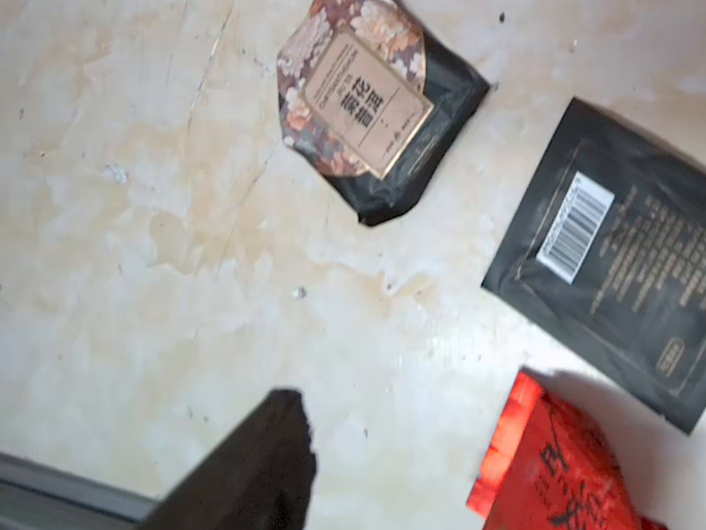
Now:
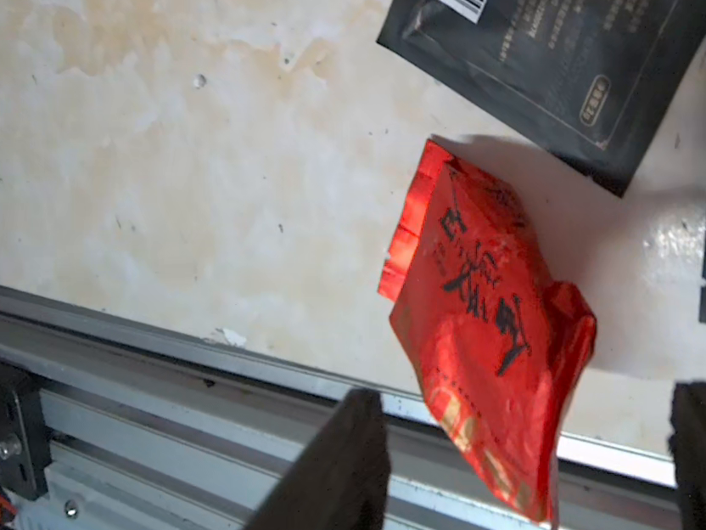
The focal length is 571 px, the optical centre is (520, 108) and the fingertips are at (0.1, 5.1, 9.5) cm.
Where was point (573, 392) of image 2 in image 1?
out of view
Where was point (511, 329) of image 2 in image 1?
out of view
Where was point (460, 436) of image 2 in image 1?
out of view
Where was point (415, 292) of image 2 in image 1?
[513, 515]
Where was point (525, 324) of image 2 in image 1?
out of view
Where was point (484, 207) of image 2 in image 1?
[585, 449]
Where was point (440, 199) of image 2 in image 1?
[538, 432]
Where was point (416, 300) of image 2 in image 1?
[514, 523]
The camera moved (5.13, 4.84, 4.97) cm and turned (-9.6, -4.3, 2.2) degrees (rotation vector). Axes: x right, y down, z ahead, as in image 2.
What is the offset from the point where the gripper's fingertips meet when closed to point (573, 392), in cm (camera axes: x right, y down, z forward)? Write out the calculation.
Same point in image 1: out of view, so can't triangulate
Depth ≈ 12.7 cm
Right of the camera ≈ 1.2 cm
Down from the camera ≈ 5.9 cm
From the fingertips = (right, down, depth) - fingertips = (1.2, 5.9, 12.7) - (0.1, 5.1, 9.5) = (1.1, 0.8, 3.2) cm
Between the fingers? no
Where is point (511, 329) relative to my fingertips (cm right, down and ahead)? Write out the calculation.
Same point in image 1: out of view, so can't triangulate
Depth ≈ 13.4 cm
Right of the camera ≈ -0.2 cm
Down from the camera ≈ 4.8 cm
From the fingertips = (right, down, depth) - fingertips = (-0.2, 4.8, 13.4) - (0.1, 5.1, 9.5) = (-0.3, -0.3, 3.9) cm
Between the fingers? no
